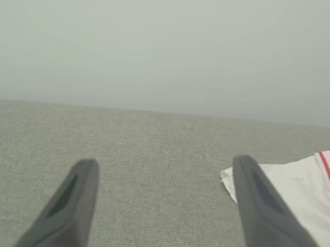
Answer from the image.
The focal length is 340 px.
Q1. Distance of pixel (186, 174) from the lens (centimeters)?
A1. Depth: 34 cm.

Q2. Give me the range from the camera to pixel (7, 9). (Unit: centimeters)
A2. The depth is 60 cm.

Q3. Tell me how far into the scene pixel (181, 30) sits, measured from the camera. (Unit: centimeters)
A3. 60 cm.

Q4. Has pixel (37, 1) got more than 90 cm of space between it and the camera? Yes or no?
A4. no

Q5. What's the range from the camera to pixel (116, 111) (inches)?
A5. Roughly 19 in.

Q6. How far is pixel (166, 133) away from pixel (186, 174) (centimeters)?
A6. The distance is about 9 cm.

